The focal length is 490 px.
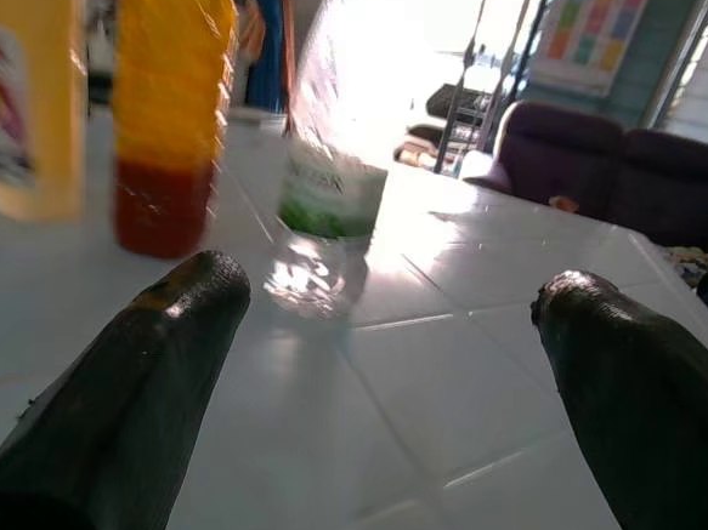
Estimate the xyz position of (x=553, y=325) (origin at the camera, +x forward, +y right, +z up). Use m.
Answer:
(0.097, 0.039, -0.012)

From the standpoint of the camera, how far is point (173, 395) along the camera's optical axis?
6.8 centimetres

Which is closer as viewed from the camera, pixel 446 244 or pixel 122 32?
pixel 122 32

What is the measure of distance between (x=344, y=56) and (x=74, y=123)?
0.579 ft

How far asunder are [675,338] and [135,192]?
0.29m

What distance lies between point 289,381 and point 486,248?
30.7cm

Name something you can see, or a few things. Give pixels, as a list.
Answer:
- water bottle [336,140]

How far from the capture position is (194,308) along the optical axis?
7.9 centimetres

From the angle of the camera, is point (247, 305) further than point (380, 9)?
No

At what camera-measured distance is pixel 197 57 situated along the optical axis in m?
0.27

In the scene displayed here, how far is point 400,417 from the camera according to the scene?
22.0 cm

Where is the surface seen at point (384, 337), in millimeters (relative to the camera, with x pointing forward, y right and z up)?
(282, 17, -41)

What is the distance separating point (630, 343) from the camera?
75mm

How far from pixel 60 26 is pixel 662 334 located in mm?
320

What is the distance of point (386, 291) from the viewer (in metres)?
0.34

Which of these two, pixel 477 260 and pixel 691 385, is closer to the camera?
pixel 691 385

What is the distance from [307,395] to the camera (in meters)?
0.22

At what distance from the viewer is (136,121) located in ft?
0.90
